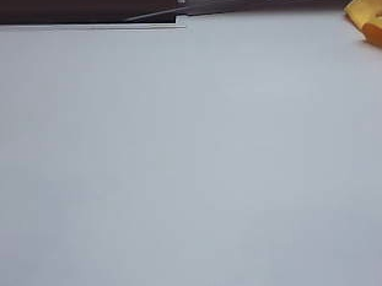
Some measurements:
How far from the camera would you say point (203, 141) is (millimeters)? Close to 442 millimeters.
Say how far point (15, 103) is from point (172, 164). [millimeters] ~177 millimeters
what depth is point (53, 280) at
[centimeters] That's 31.7 centimeters.
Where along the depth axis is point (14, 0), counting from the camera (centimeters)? 76.3 centimeters or so.
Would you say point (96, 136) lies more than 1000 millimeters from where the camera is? no
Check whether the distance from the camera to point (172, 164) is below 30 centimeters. no
